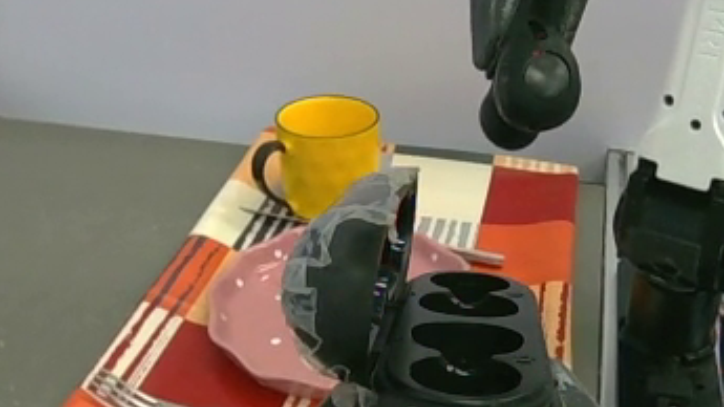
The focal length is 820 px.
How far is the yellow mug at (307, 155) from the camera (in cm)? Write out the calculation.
True size ≈ 12.3 cm
Edges: (262, 191), (372, 106)
Apparent size = √((372 − 262)² + (191 − 106)²) = 139 px
Depth = focal length × true size / apparent size = 820 × 12.3 / 139 = 72.6 cm
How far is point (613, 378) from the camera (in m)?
0.558
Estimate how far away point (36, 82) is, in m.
0.919
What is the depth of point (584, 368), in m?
0.582
